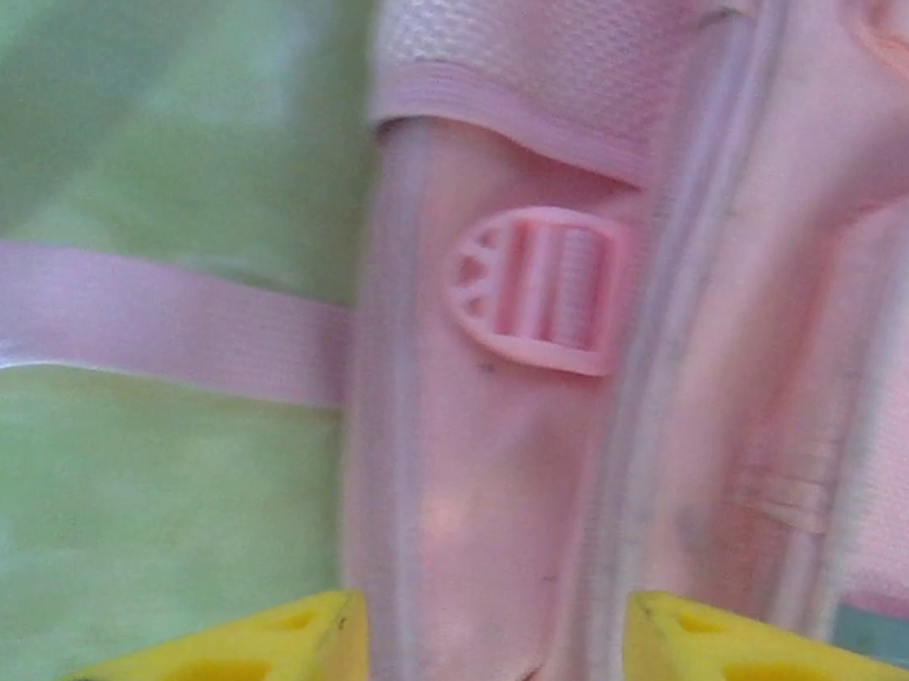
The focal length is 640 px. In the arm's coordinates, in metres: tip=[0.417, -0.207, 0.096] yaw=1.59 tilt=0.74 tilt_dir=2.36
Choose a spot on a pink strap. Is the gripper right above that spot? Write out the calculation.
Pink strap: pixel (147, 318)
Spot straight below the gripper: (324, 493)
Gap right in the image ≈ -0.040 m
Gap up in the image ≈ 0.042 m
Image right, in the arm's axes = (cos(yaw), sin(yaw)) = (cos(1.59), sin(1.59)) = (-0.019, 1.000)
Image up, in the arm's axes = (-sin(yaw), cos(yaw)) = (-1.000, -0.019)
Move = gap right × image right + gap up × image up = -0.040 × (-0.019, 1.000) + 0.042 × (-1.000, -0.019) = (-0.041, -0.041) m
Target = tip + move = (0.417, -0.207) + (-0.041, -0.041) = (0.376, -0.248) m
Length of the move = √((-0.041)² + (-0.041)²) = 0.058 m
Lined up (within 0.02 m)? 0.058 ≥ 0.02, so no
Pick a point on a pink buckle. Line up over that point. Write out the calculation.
Pink buckle: pixel (536, 292)
Spot straight below the gripper: (324, 493)
Gap right in the image ≈ 0.034 m
Gap up in the image ≈ 0.048 m
Image right, in the arm's axes = (cos(yaw), sin(yaw)) = (cos(1.59), sin(1.59)) = (-0.019, 1.000)
Image up, in the arm's axes = (-sin(yaw), cos(yaw)) = (-1.000, -0.019)
Move = gap right × image right + gap up × image up = 0.034 × (-0.019, 1.000) + 0.048 × (-1.000, -0.019) = (-0.049, 0.033) m
Target = tip + move = (0.417, -0.207) + (-0.049, 0.033) = (0.368, -0.174) m
Length of the move = √((-0.049)² + 0.033²) = 0.059 m
Lined up to begin with (within 0.02 m)? 0.059 ≥ 0.02, so no
